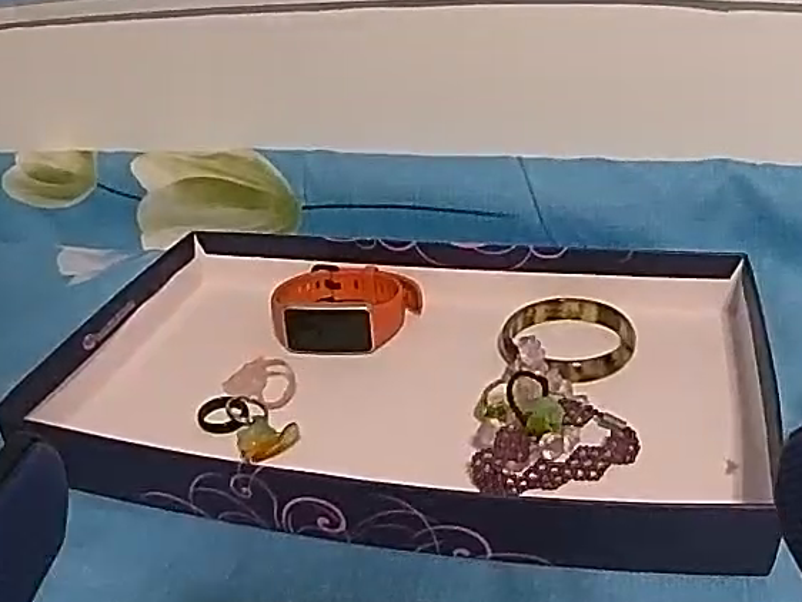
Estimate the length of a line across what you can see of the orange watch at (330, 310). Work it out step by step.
Actual span ≈ 7.2 cm
Endpoints: (271, 310), (418, 310)
Span in pixels = 418 − 271 = 147 px
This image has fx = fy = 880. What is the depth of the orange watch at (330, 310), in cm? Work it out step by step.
Depth = focal length × actual span / span in pixels = 880 × 7.2 / 147 = 43.1 cm
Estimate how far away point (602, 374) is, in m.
0.371
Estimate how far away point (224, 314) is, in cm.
44.9
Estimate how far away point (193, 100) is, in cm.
56.9
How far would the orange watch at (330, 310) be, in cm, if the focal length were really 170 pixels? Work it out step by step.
Depth = focal length × actual span / span in pixels = 170 × 7.2 / 147 = 8.3 cm
